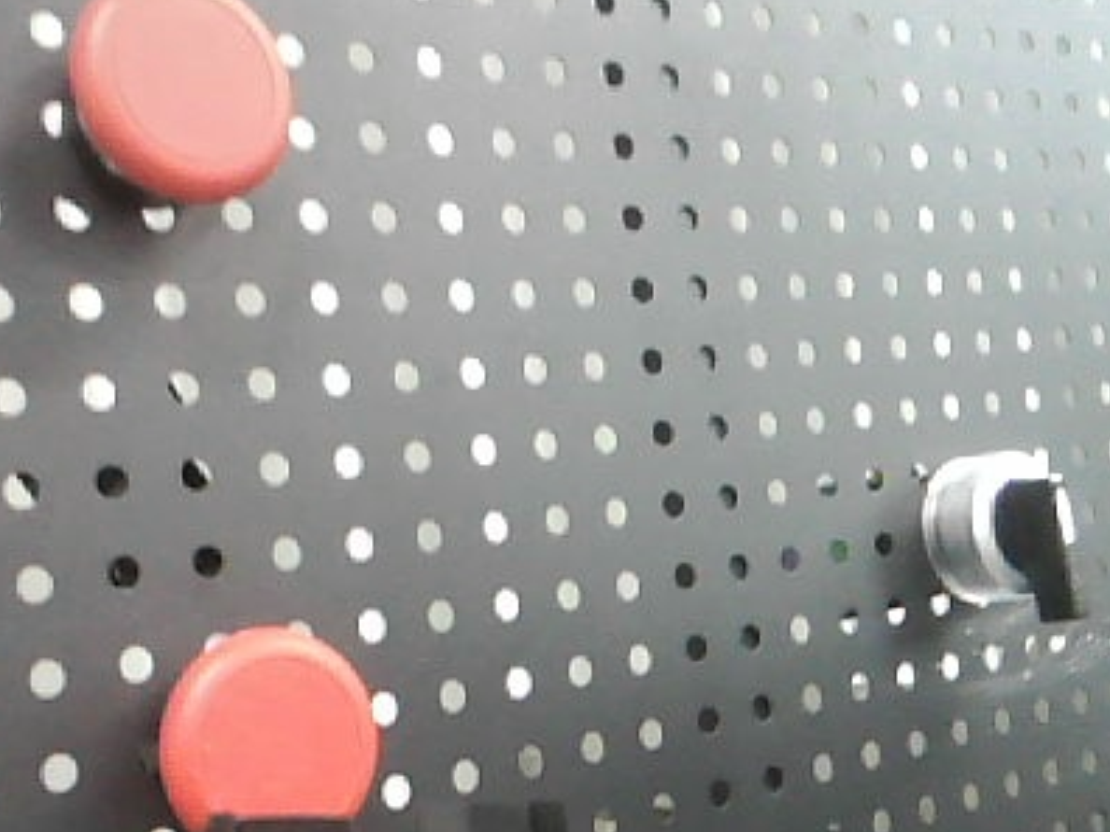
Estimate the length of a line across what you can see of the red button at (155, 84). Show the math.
Physical span ≈ 3.7 cm
Edge pixels: (71, 84), (287, 84)
Span in the image = 287 - 71 = 216 px
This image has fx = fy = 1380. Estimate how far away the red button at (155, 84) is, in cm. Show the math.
Depth = focal length · physical span / span in the image = 1380 · 3.7 / 216 = 23.6 cm
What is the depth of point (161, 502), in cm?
24.0
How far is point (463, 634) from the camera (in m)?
0.269
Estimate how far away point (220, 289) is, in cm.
24.9
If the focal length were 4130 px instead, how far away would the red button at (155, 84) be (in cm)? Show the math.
Depth = focal length · physical span / span in the image = 4130 · 3.7 / 216 = 70.7 cm
